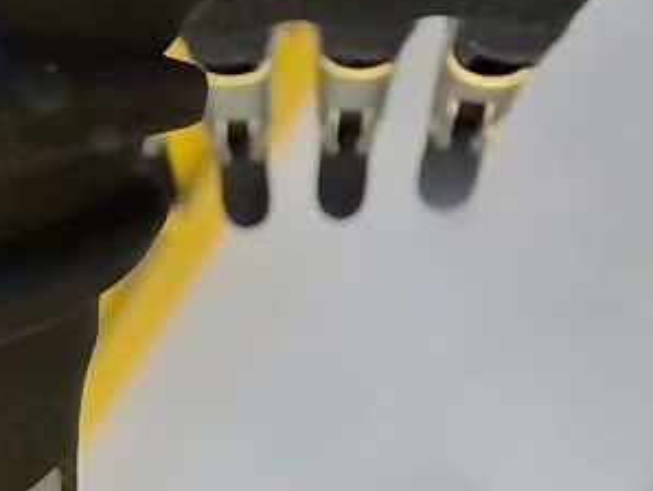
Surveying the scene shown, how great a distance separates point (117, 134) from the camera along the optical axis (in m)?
0.061

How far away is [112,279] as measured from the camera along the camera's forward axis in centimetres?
7.0

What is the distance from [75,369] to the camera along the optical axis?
3.09 inches

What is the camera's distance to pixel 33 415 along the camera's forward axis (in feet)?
0.243

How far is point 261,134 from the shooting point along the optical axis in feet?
0.485

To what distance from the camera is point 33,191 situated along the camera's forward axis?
6.0 cm

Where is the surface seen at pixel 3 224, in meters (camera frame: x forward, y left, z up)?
(0.059, 0.030, 0.002)

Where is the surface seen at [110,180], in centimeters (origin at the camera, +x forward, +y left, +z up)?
(6.9, 2.3, 0.7)

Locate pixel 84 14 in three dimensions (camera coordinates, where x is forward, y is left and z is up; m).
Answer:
(0.055, 0.020, 0.019)

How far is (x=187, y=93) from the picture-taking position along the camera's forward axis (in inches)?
2.75

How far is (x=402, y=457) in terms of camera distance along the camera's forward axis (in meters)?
0.749

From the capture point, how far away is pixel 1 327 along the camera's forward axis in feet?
0.198
